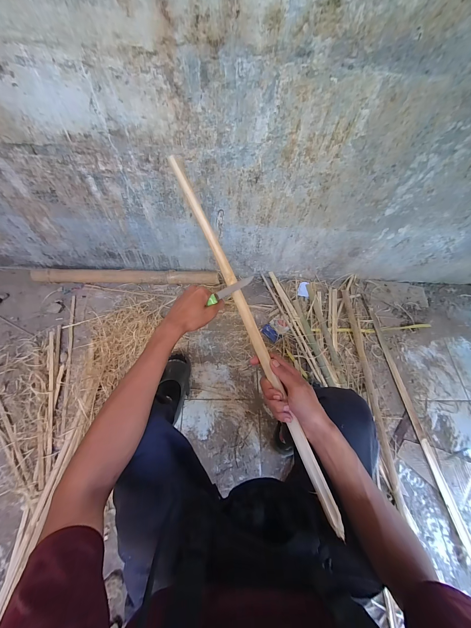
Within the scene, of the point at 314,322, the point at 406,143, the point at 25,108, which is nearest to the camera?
the point at 25,108

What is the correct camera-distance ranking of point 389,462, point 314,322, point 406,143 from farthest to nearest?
point 314,322
point 389,462
point 406,143

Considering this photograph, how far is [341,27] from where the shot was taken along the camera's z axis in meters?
0.492

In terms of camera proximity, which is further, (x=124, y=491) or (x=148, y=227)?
(x=148, y=227)

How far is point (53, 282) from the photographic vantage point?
1.154m

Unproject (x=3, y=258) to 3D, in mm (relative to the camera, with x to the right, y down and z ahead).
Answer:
(-1132, -269, 1160)

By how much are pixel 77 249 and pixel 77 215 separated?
0.212m

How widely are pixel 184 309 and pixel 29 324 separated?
105.4 centimetres

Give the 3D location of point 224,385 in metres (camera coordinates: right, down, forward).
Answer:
(-0.048, 0.302, 0.998)

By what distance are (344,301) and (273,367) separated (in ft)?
3.042

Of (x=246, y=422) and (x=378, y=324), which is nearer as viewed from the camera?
(x=246, y=422)

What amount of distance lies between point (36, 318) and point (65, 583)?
116.0 centimetres

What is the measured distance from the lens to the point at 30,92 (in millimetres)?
584

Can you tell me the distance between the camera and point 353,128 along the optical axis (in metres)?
0.657

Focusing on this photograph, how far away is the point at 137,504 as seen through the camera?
0.415m

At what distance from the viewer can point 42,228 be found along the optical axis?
3.171ft

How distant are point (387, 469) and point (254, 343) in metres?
0.853

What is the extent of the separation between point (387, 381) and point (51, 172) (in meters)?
1.496

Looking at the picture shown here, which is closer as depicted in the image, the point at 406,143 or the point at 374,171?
the point at 406,143

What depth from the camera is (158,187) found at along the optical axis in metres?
0.812

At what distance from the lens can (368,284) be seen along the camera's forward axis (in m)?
1.279

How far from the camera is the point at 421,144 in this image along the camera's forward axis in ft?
2.278

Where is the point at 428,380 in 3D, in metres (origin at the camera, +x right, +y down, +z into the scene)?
(0.869, 0.299, 1.072)
